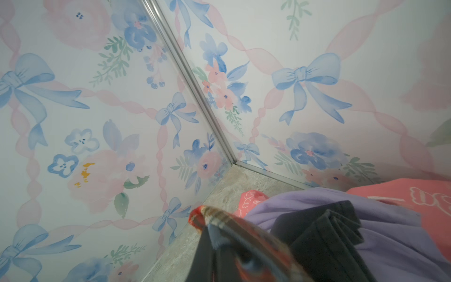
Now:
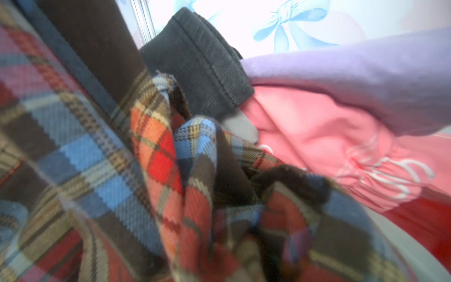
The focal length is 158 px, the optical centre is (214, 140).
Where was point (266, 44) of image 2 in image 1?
[287, 93]
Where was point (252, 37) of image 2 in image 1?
[274, 86]
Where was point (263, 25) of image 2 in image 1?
[283, 80]
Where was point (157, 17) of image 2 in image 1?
[192, 61]
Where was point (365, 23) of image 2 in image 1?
[371, 93]
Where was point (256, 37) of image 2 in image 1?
[278, 86]
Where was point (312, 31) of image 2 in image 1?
[326, 91]
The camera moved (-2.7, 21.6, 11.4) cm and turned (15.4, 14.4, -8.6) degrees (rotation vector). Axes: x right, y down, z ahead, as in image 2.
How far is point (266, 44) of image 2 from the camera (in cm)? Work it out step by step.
Match in image 1: (287, 93)
Lens distortion: small, but non-square pixels can throw off triangulation
Estimated depth ≈ 33.8 cm
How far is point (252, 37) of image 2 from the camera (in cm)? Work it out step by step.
Match in image 1: (274, 86)
Lens distortion: small, but non-square pixels can throw off triangulation
Estimated depth ≈ 34.8 cm
